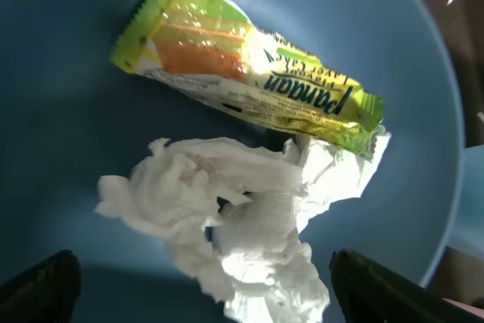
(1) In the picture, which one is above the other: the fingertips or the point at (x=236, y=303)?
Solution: The fingertips appear above the point at (x=236, y=303) in the picture.
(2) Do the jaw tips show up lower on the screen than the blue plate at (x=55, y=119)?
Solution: Yes.
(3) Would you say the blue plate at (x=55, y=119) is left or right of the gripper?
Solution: Left, no doubt.
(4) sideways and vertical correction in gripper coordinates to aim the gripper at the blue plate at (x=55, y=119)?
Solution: Shift 2.7 inches left and 1.2 inches up.
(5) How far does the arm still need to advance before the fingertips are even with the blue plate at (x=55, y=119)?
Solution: About 2.2 inches.
